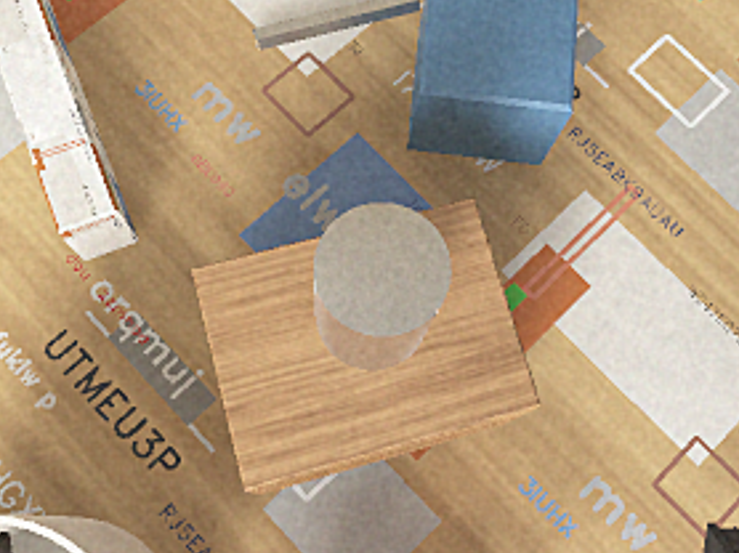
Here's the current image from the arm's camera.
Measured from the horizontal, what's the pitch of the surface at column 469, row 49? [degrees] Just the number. 0
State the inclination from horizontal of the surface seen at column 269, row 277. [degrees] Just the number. 0
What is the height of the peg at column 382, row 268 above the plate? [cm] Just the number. 4.1
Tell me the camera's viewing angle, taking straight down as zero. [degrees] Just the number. 15
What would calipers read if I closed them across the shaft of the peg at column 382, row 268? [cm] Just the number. 2.6
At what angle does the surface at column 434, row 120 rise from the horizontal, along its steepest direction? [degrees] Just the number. 90
